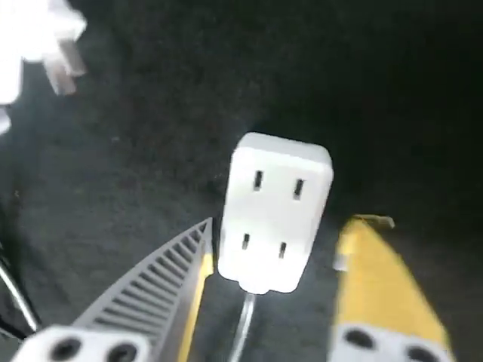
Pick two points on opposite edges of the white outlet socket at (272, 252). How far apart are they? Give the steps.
Real size ≈ 3.1 cm
Edges: (219, 242), (307, 260)
Apparent size = √((307 - 219)² + (260 - 242)²) = 90 px
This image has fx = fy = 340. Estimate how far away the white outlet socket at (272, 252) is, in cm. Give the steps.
Depth = focal length · real size / apparent size = 340 · 3.1 / 90 = 11.7 cm
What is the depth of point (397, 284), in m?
0.09
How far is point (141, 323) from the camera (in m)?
0.08
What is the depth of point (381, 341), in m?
0.07
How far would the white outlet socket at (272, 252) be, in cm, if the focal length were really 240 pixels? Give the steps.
Depth = focal length · real size / apparent size = 240 · 3.1 / 90 = 8.3 cm
